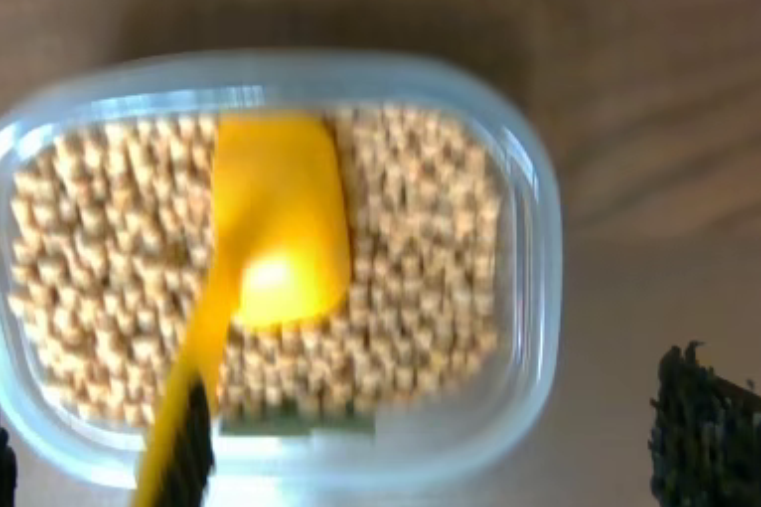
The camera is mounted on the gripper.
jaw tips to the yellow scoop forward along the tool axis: 0.075 meters.
